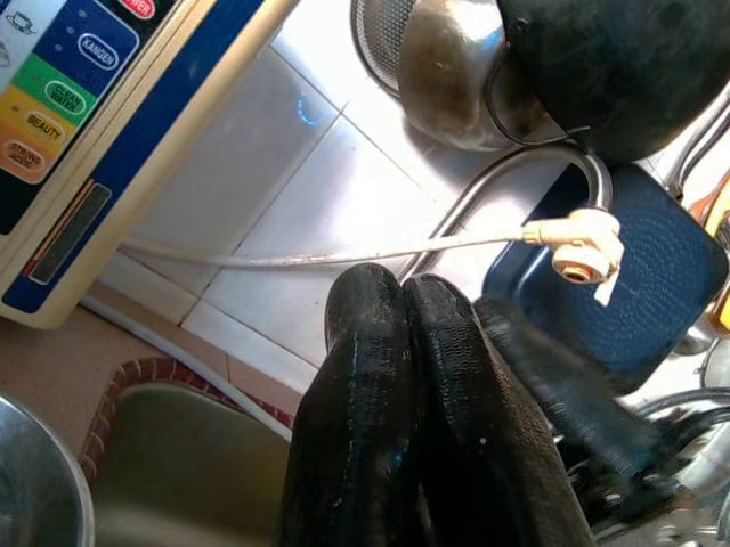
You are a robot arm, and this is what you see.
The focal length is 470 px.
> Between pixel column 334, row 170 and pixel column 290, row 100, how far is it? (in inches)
My estimate is 3.2in.
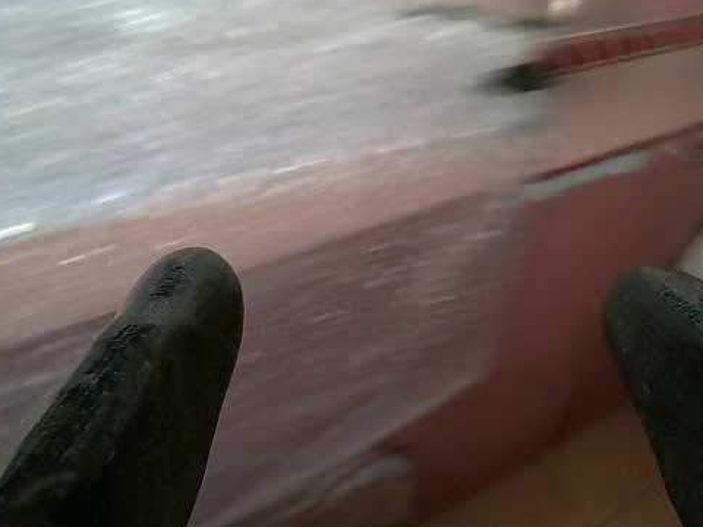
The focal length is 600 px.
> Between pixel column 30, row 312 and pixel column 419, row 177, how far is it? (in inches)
My estimate is 6.4in.
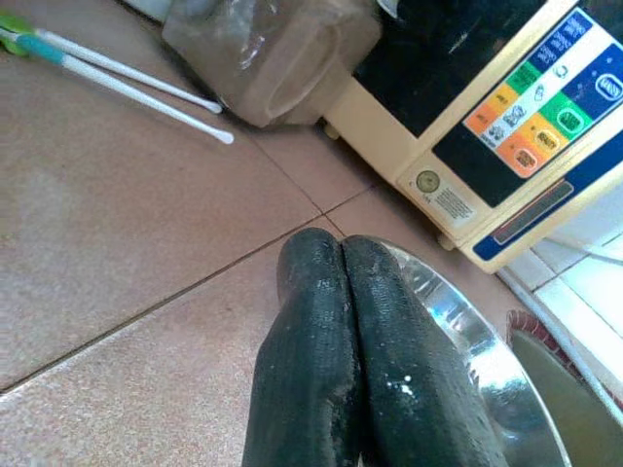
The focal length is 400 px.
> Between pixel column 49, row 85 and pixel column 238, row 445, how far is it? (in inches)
My estimate is 7.7in.
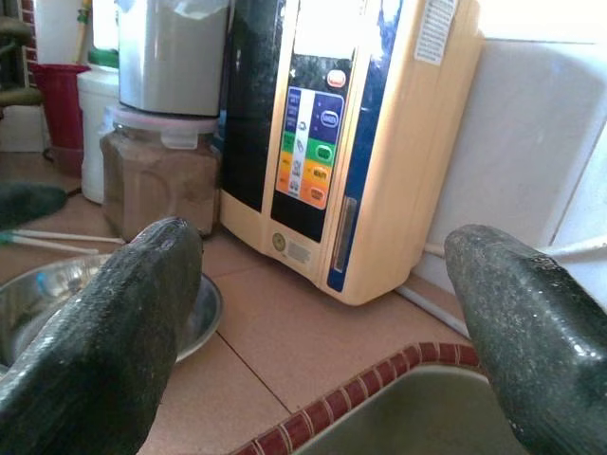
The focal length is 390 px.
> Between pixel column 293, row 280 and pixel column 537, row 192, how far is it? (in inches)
My estimate is 10.4in.
